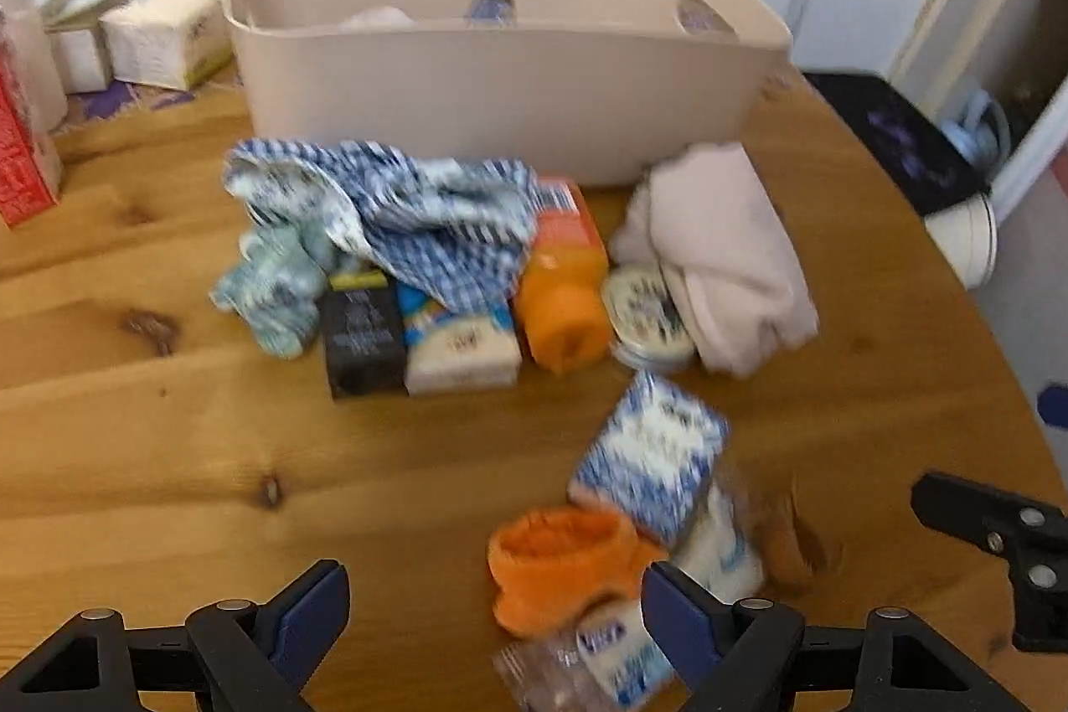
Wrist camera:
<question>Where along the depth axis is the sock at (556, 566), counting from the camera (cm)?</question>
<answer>23.2 cm, roughly.</answer>
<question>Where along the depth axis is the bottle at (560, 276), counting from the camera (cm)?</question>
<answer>26.7 cm, roughly.</answer>
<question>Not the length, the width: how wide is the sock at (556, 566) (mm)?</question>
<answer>61 mm</answer>
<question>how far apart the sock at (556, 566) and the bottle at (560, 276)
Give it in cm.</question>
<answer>Looks like 12.3 cm.</answer>
